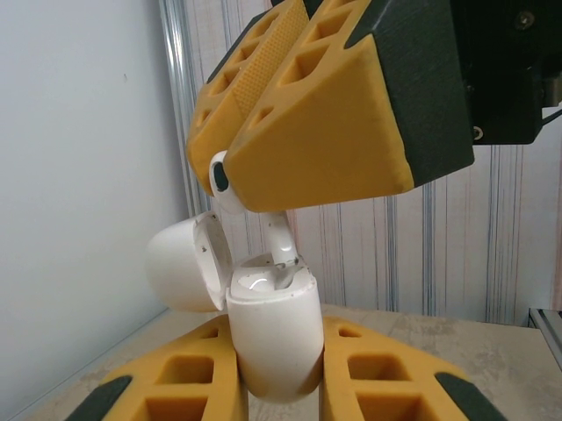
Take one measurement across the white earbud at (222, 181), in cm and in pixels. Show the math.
Physical span ≈ 1.4 cm
Endpoints: (214, 155), (233, 213)
Span in pixels = √((233 - 214)² + (213 - 155)²) = 61 px
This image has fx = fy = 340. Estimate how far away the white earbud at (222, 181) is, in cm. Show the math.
Distance = focal length · physical span / span in pixels = 340 · 1.4 / 61 = 7.8 cm
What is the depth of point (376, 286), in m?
0.755
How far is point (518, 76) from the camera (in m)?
0.095
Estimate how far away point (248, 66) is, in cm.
9.5
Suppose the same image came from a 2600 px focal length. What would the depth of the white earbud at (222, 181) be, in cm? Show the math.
Distance = focal length · physical span / span in pixels = 2600 · 1.4 / 61 = 59.7 cm
